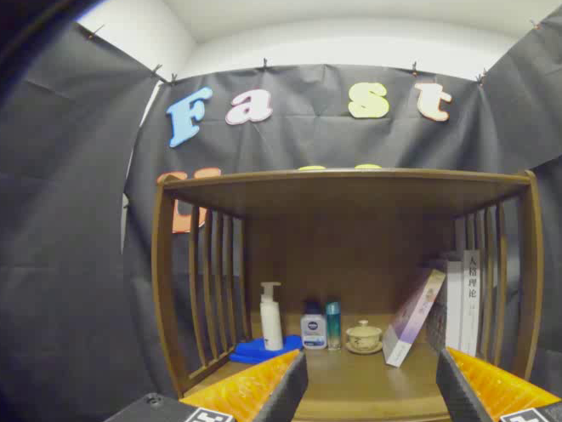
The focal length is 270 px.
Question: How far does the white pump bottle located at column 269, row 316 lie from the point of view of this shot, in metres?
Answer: 0.590 m

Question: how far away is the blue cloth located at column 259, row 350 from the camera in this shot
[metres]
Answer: 0.526 m

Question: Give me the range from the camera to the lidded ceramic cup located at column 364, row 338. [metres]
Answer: 0.519 m

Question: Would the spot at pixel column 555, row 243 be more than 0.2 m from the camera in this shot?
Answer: Yes

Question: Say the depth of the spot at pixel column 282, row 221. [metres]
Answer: 0.710 m

